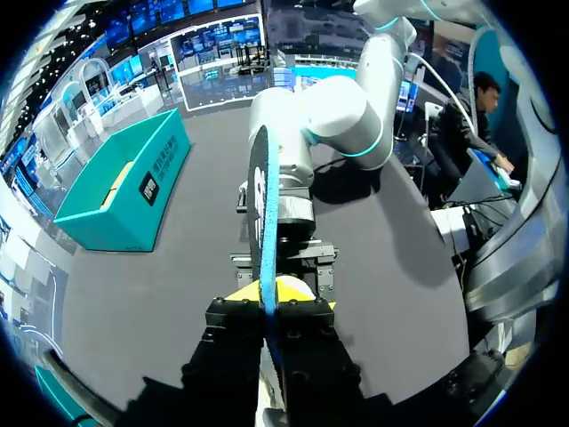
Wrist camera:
[request] Would the spot at (x=330, y=238) be farther from the viewpoint than the spot at (x=347, y=90)? Yes or no?
[reply] yes
[request] Depth ordering question: the spot at (x=308, y=132) in front of the spot at (x=240, y=303) relative to the camera? Yes or no?
[reply] no
[request] What's the distance from my viewpoint to the spot at (x=425, y=273)? [millimeters] No need to be exact.
[reply] approximately 254 millimeters
[request] Is it the spot at (x=255, y=297) or the spot at (x=374, y=264) that's closer to the camera?
[reply] the spot at (x=255, y=297)
[request] what's the real distance the spot at (x=425, y=273) to the spot at (x=374, y=264)
[millimeters] No need to be exact.
[reply] approximately 113 millimeters
[request] Say how far the spot at (x=240, y=303) is from the spot at (x=330, y=238). [millimeters] No need to be exact.
[reply] approximately 256 millimeters
